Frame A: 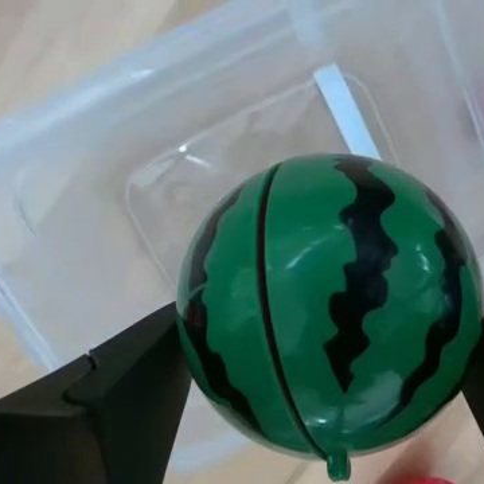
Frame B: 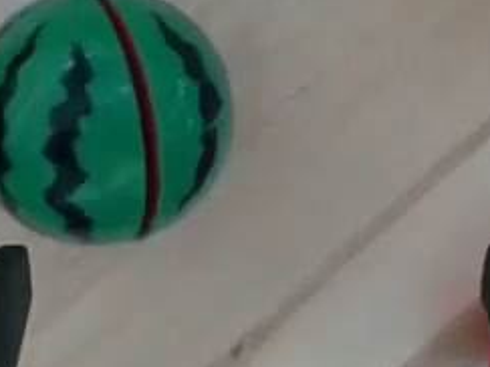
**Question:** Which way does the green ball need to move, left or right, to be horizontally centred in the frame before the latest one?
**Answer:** left

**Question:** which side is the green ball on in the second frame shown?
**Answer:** left

